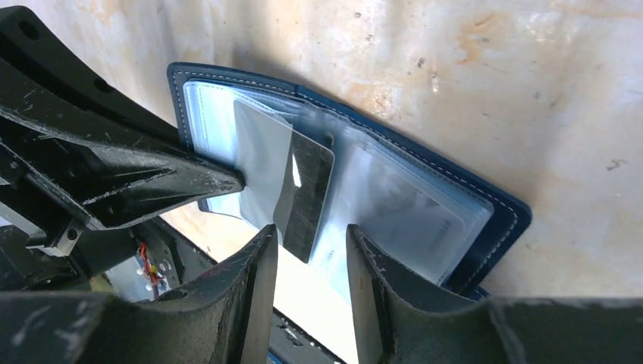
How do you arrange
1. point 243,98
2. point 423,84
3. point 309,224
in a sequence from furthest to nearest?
point 309,224
point 243,98
point 423,84

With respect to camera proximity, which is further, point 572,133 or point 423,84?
point 423,84

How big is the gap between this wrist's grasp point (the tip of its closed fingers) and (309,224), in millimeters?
15

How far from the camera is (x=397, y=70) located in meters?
0.113

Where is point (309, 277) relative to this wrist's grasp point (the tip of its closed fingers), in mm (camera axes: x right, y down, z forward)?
(-4, 38, 57)

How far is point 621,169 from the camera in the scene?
0.086m

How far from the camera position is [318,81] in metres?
0.137

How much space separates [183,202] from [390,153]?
11.8cm

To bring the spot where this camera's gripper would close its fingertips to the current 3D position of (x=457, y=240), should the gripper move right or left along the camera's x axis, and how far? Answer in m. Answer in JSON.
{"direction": "right", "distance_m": 0.052}

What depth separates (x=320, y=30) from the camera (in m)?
0.126

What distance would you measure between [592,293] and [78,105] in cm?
21.5

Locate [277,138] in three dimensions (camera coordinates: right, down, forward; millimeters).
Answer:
(-20, -20, 147)

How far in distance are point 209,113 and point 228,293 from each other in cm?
10.5

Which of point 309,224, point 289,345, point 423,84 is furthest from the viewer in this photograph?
point 289,345

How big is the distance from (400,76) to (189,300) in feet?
0.309

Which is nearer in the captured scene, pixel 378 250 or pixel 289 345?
pixel 378 250

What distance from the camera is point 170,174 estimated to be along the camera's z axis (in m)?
0.167

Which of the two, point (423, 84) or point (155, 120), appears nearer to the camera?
point (423, 84)

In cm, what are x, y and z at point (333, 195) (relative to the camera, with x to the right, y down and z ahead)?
(0.5, 0.5, 14.8)

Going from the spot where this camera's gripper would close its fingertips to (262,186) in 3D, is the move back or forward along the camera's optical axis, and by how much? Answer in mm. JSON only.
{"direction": "forward", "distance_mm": 20}

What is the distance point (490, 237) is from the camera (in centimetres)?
11.2

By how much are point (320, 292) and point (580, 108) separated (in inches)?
6.48

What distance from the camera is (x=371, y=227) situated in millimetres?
141

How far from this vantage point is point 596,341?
3.1 cm

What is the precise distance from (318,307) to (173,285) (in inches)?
9.71

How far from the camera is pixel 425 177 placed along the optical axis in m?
0.118

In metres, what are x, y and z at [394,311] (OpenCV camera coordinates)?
(0.014, 0.025, 0.064)
